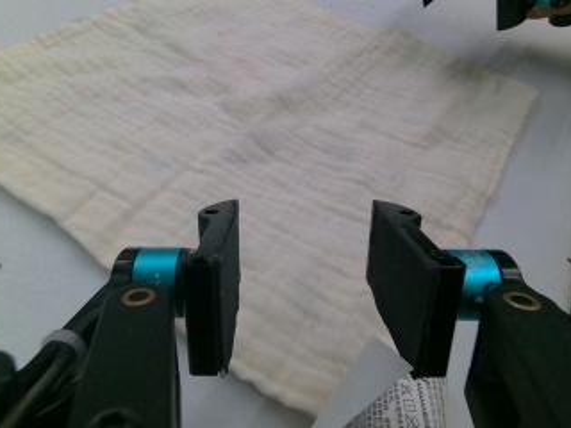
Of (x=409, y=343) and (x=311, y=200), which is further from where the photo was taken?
(x=311, y=200)

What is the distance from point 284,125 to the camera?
23.0 cm

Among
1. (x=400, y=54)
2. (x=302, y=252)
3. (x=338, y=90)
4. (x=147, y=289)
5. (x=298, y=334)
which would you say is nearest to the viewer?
(x=147, y=289)

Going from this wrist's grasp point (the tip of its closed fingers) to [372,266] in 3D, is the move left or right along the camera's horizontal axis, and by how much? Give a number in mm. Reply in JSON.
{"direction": "right", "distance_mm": 19}

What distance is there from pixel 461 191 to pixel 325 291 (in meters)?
0.10

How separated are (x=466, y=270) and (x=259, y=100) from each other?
194 millimetres

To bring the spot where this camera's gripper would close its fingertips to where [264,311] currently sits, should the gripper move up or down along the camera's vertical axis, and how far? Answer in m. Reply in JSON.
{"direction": "down", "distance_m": 0.031}

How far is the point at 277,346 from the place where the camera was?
5.65 inches

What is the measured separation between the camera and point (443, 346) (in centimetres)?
7.6

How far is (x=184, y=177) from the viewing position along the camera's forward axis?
0.19 meters

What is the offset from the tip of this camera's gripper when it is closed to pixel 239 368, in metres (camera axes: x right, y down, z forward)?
(-0.021, 0.047, 0.022)

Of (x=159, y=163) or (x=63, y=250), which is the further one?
(x=159, y=163)

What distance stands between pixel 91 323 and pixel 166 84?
0.674ft

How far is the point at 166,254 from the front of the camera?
81 mm

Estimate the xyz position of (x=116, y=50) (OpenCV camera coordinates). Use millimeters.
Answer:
(-115, -112, 258)

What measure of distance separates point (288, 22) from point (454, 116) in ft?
0.52

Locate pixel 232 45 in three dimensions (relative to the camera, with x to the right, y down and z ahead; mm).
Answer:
(-39, -124, 284)

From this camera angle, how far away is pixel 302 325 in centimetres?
15.0

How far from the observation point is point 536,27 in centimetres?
38.9

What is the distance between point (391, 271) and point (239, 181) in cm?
11.8

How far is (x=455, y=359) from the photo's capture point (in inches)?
5.95

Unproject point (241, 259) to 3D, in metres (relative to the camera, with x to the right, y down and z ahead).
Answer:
(-0.019, 0.019, 0.165)

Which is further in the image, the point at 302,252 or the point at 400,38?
the point at 400,38

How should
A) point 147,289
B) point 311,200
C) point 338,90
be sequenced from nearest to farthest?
1. point 147,289
2. point 311,200
3. point 338,90

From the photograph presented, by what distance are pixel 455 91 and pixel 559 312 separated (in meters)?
0.26

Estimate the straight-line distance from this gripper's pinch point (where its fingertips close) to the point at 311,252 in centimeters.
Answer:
6.1

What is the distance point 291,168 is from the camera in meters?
0.21
